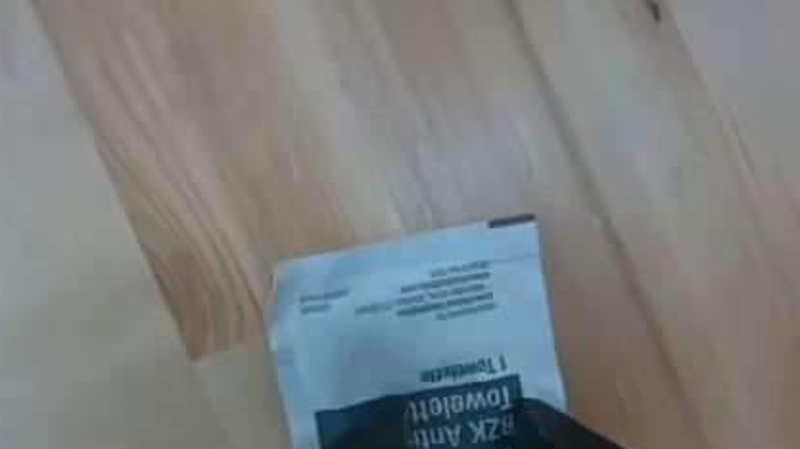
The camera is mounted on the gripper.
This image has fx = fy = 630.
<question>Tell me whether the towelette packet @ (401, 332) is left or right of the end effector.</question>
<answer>Left.</answer>
